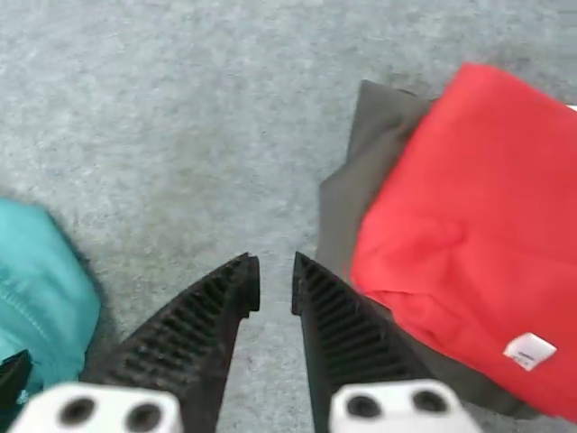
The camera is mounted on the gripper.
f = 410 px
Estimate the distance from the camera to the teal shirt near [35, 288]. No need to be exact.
I'd estimate 25 cm.

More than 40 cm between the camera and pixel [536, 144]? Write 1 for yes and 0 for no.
0

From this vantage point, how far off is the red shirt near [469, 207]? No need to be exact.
19 cm, roughly.

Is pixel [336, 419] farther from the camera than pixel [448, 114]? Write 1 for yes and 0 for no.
0

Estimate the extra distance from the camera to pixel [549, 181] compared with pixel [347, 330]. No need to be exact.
Depth difference is 9 cm.

